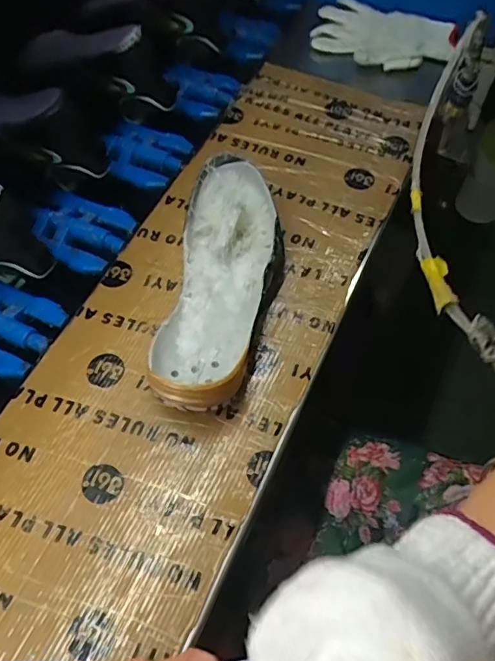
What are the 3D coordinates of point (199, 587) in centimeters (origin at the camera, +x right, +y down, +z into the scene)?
(-3.6, 19.1, 37.8)

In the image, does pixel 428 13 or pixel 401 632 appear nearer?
pixel 401 632

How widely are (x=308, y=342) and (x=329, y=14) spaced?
0.539 m

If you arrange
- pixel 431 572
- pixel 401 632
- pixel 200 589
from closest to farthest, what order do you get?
1. pixel 401 632
2. pixel 431 572
3. pixel 200 589

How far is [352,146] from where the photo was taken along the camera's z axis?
0.629 meters

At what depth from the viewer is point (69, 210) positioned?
24.34 inches

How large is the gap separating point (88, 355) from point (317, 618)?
34.0cm

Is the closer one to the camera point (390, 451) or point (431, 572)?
point (431, 572)

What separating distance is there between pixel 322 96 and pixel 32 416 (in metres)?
0.515

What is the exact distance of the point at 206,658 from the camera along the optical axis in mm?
253

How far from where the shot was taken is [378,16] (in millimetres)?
735

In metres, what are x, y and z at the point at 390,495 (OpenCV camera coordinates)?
(0.150, 0.173, 0.534)

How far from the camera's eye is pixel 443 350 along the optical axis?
23.81 inches

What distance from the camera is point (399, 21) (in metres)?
0.698

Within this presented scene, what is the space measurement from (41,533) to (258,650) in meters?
0.252

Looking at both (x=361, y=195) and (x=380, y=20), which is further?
(x=380, y=20)

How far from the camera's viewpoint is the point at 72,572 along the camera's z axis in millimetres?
384

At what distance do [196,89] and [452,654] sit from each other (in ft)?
2.414

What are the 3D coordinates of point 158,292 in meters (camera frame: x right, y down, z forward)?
(-0.088, -0.038, 0.510)

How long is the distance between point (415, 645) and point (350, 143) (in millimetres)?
566

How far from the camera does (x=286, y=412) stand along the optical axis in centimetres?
44.7

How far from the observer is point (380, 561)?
23.1cm

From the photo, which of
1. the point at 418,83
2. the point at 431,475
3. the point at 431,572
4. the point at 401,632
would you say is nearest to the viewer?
the point at 401,632
